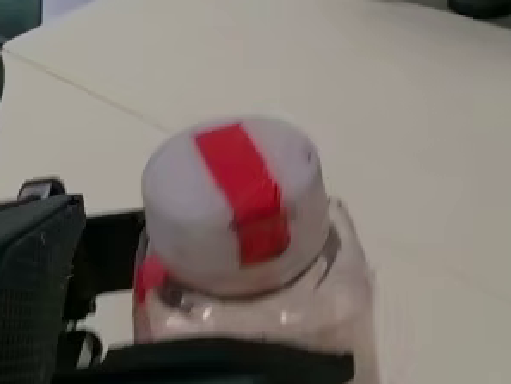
Looking at the picture, what's the actual width of the white cap @ (236, 202) (cm)? 3.4 cm
